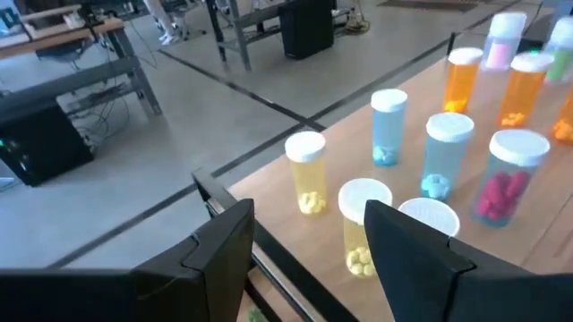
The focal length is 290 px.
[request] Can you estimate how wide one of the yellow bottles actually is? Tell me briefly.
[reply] Close to 2.3 cm.
